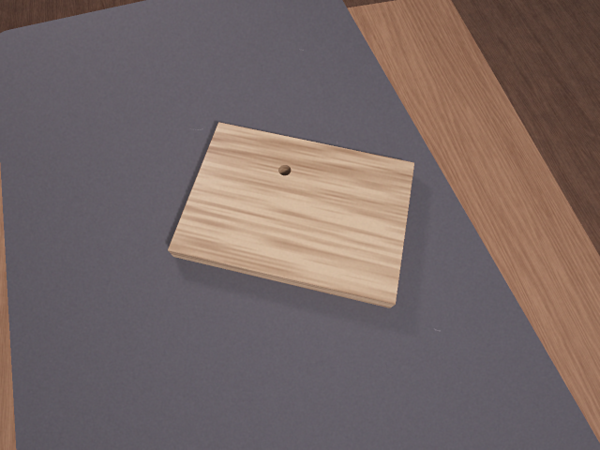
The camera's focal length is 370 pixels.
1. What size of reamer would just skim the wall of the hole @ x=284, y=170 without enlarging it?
approximately 10 mm
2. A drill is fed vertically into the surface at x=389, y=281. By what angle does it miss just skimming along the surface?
approximately 90°
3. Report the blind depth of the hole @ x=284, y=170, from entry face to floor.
approximately 13 mm
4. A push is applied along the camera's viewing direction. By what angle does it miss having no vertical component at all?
approximately 67°
